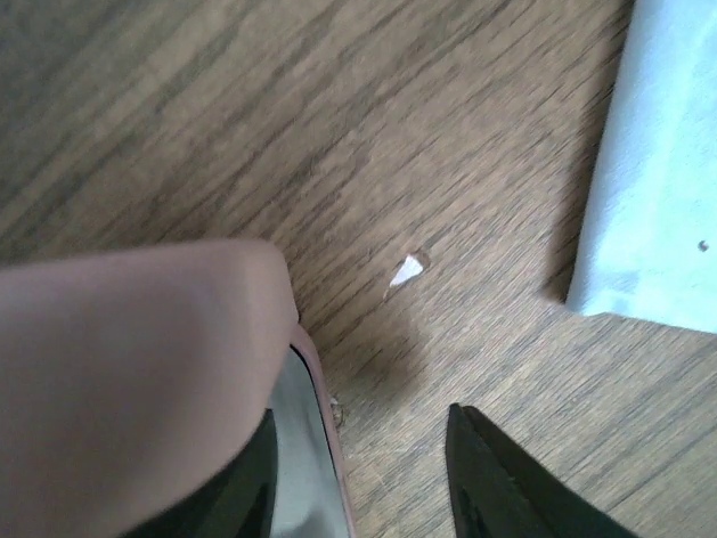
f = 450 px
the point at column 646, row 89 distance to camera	3.7 in
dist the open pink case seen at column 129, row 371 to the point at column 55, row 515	1.4 in
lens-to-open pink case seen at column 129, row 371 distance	3.5 in
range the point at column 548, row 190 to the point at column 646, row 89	1.1 in
